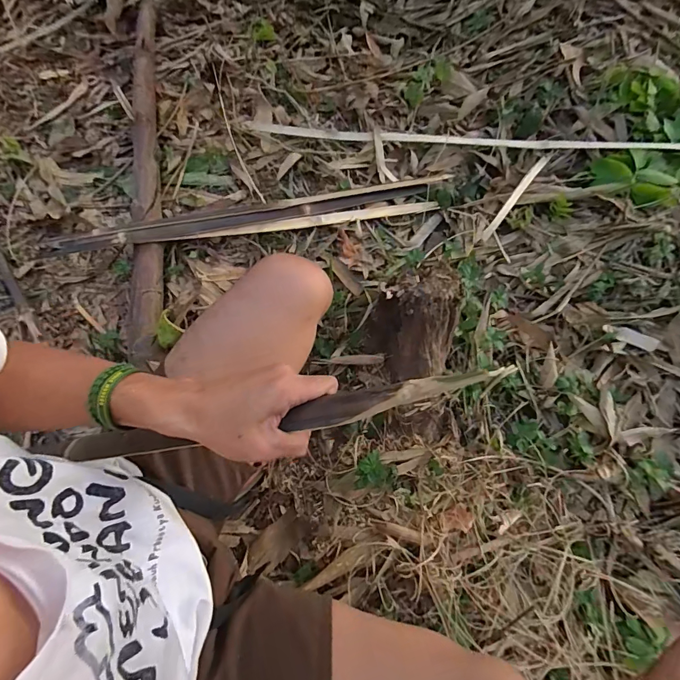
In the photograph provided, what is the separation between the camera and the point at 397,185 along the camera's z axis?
1048 mm

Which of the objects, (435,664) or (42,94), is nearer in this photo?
(435,664)

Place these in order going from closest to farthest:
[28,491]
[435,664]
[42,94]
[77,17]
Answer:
[28,491] < [435,664] < [42,94] < [77,17]

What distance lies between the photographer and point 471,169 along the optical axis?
1.11 metres

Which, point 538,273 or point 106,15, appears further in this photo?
point 106,15

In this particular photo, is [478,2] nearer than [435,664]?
No

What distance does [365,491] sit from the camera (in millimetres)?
747

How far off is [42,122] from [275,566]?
123.1cm

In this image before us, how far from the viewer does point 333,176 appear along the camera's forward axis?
103.1 centimetres

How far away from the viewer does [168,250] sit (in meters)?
0.91

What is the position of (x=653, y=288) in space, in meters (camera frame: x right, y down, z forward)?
(0.740, -0.122, 0.974)

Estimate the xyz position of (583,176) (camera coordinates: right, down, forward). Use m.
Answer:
(0.654, -0.439, 1.108)

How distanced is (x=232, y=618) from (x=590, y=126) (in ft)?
4.60

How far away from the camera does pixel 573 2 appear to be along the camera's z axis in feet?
4.26

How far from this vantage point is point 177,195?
989 millimetres

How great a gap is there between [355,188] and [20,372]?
2.789 ft

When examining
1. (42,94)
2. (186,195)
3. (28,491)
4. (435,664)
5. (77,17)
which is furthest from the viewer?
(77,17)

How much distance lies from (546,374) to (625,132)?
78.1 centimetres

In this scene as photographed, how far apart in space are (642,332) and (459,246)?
1.479 feet

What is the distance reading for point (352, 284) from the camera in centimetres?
89.4

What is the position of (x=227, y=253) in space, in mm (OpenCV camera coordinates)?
(-259, -199, 955)

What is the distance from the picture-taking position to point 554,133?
45.74 inches

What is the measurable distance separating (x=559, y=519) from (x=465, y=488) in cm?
17.9
